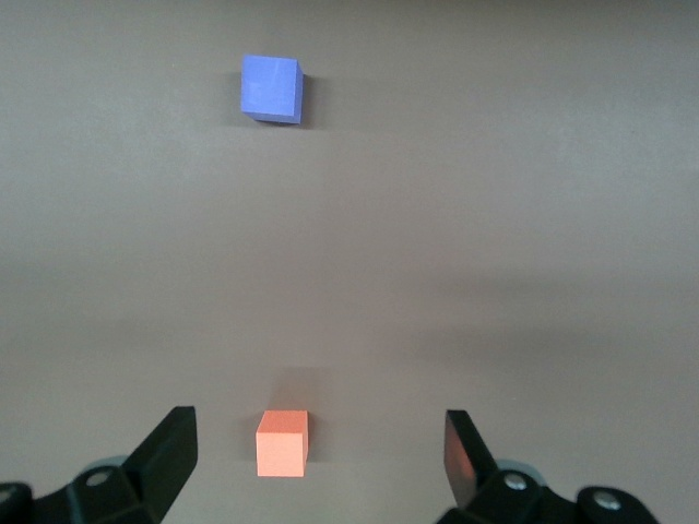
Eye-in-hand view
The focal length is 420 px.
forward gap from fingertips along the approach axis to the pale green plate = not found
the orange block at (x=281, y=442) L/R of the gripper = left
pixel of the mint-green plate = not in view
